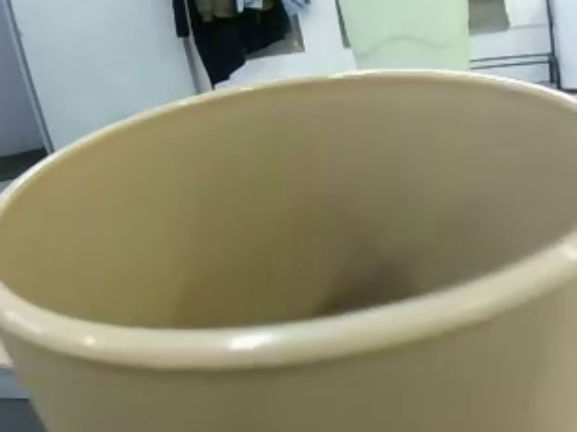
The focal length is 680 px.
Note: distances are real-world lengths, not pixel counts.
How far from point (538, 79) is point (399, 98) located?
396.1 centimetres

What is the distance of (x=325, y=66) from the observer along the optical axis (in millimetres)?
3949

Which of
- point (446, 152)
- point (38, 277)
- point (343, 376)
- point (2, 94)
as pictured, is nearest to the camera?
point (343, 376)

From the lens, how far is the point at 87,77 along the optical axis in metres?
4.137

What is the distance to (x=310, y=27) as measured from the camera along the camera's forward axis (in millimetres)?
3872

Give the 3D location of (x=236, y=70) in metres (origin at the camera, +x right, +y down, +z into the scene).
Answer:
(-0.313, -0.871, 3.992)

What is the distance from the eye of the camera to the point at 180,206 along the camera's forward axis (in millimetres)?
116

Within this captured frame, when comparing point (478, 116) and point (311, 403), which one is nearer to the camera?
point (311, 403)

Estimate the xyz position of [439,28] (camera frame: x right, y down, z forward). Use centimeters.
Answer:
(9.2, -11.8, 40.7)

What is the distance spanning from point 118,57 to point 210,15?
0.712 meters

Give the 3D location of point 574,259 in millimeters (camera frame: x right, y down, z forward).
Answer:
(25, 3, 56)

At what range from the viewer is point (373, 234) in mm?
123

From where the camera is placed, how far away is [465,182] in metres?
0.110

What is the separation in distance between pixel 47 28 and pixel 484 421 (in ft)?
14.542

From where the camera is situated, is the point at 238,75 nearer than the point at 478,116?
No

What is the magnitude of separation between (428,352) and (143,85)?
4.263m

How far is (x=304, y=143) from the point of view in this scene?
12.0 cm

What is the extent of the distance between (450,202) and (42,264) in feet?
0.218

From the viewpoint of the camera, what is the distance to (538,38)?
3.626 meters

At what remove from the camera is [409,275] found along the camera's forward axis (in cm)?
12.2

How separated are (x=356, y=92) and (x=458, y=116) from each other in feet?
0.060

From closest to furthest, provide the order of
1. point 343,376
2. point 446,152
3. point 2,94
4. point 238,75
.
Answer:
point 343,376 < point 446,152 < point 238,75 < point 2,94

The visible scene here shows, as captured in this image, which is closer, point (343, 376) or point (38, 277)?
point (343, 376)
